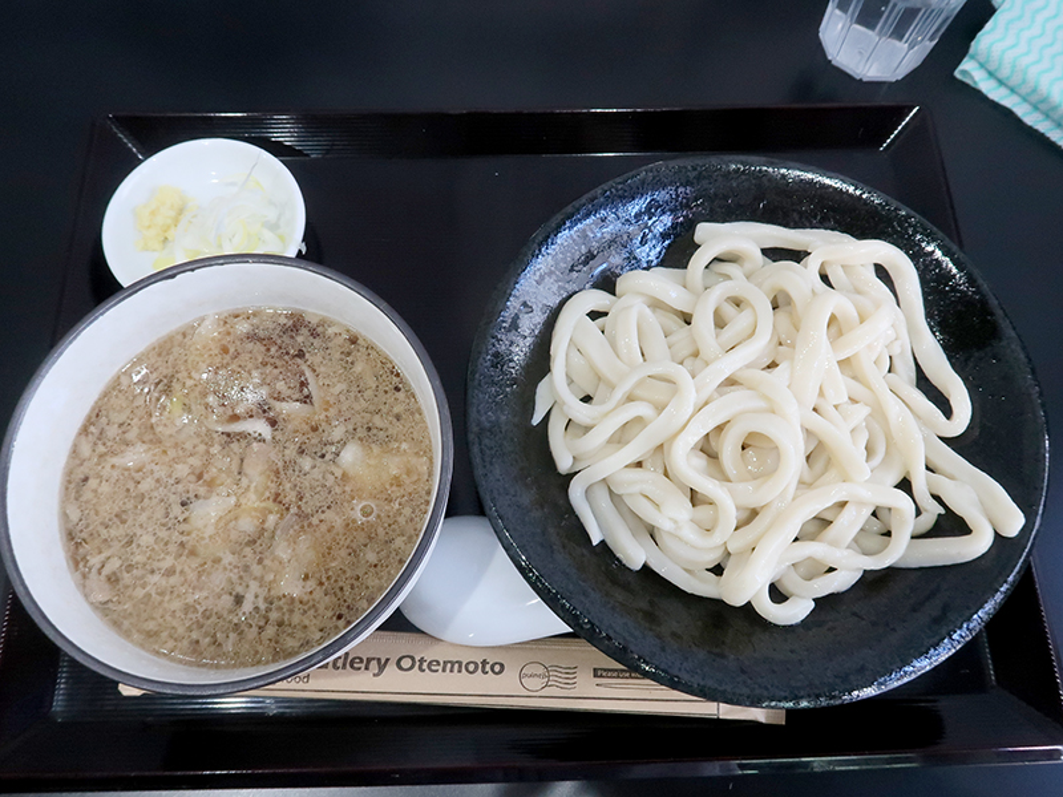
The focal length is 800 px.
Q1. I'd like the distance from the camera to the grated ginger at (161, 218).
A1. Its depth is about 408 millimeters.

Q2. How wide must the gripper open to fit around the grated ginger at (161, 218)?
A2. I'd put it at 22 millimeters.

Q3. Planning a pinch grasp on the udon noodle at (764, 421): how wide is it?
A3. About 209 millimeters, judging by the image.

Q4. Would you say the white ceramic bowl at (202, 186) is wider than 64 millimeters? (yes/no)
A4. yes

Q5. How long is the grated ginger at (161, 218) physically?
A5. I'd put the grated ginger at (161, 218) at 36 millimeters.

